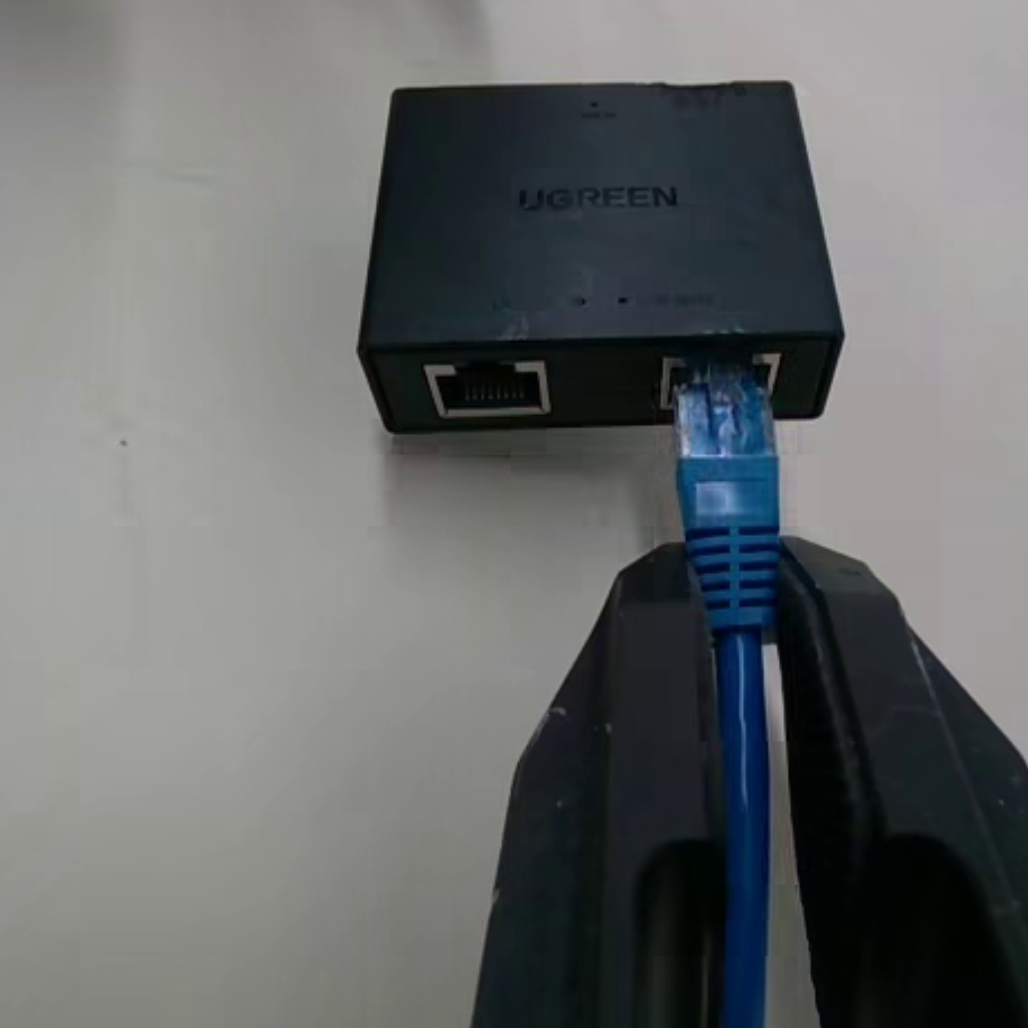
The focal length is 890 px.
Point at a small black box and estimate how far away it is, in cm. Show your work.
Position in the image: (587, 238)
Endpoints: (371, 261), (826, 246)
Size in the image = √((826 − 371)² + (261 − 246)²) = 455 px
Physical size ≈ 5.6 cm
Depth = focal length × physical size ÷ size in the image = 890 × 5.6 ÷ 455 = 11.0 cm
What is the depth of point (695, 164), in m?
0.116
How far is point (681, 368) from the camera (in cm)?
10.7
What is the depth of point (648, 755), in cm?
6.3
